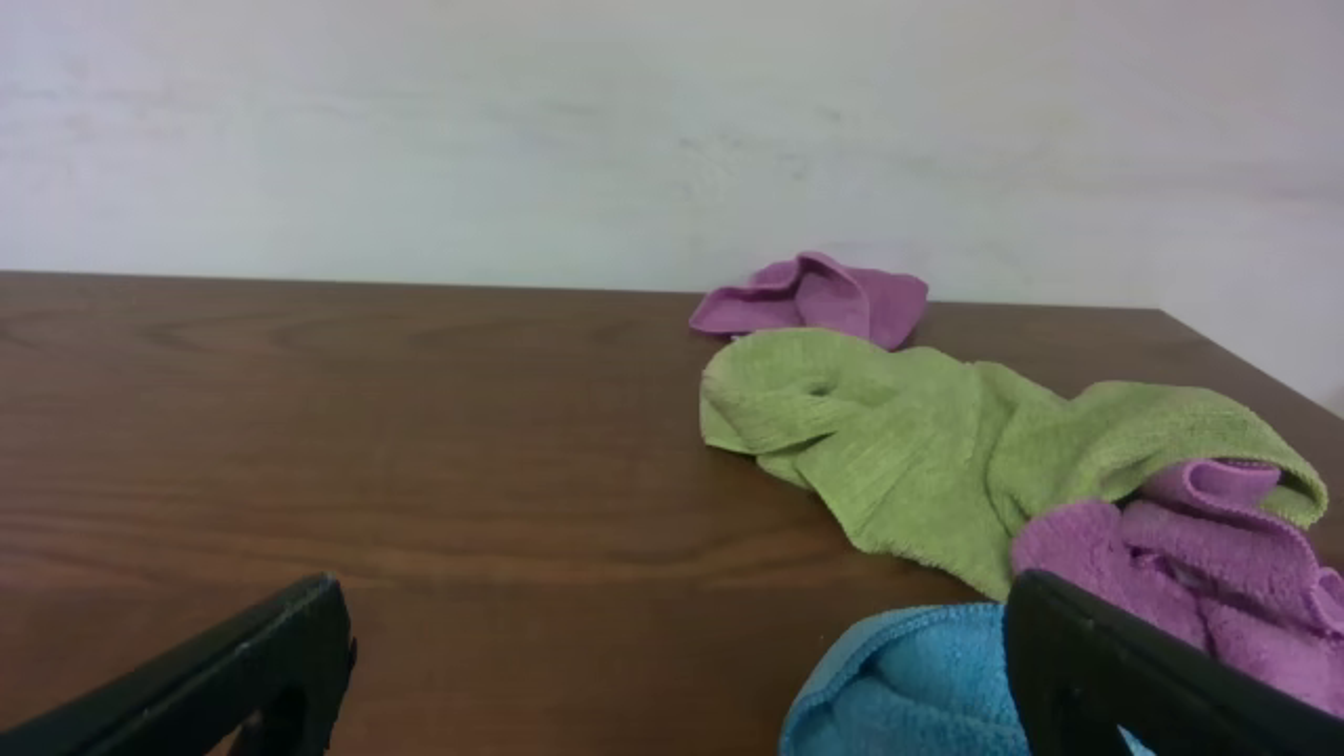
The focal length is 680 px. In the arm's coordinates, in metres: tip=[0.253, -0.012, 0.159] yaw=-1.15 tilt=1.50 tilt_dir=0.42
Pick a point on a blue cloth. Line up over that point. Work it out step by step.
Blue cloth: pixel (904, 694)
Spot straight below the gripper: below the picture
Offset right in the picture ≈ 0.080 m
Offset up in the picture ≈ 0.077 m
Picture right, in the arm's axes = (cos(yaw), sin(yaw)) = (cos(-1.15), sin(-1.15)) = (0.408, -0.913)
Picture up, in the arm's axes = (-sin(yaw), cos(yaw)) = (0.913, 0.408)
Move = offset right * picture right + offset up * picture up = 0.080 * (0.408, -0.913) + 0.077 * (0.913, 0.408) = (0.103, -0.042) m
Goal = tip + move = (0.253, -0.012) + (0.103, -0.042) = (0.356, -0.054) m
Distance to move = sqrt(0.103^2 + (-0.042)^2) = 0.111 m
Lined up to begin with (within 0.02 m)? 0.111 >= 0.02, so no
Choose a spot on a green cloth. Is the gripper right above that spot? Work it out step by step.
Green cloth: pixel (939, 450)
Spot straight below the gripper: below the picture
Offset right in the picture ≈ 0.149 m
Offset up in the picture ≈ 0.232 m
Picture right, in the arm's axes = (cos(yaw), sin(yaw)) = (cos(-1.15), sin(-1.15)) = (0.408, -0.913)
Picture up, in the arm's axes = (-sin(yaw), cos(yaw)) = (0.913, 0.408)
Move = offset right * picture right + offset up * picture up = 0.149 * (0.408, -0.913) + 0.232 * (0.913, 0.408) = (0.273, -0.041) m
Goal = tip + move = (0.253, -0.012) + (0.273, -0.041) = (0.526, -0.053) m
Distance to move = sqrt(0.273^2 + (-0.041)^2) = 0.276 m
Lined up (within 0.02 m)? 0.276 >= 0.02, so no
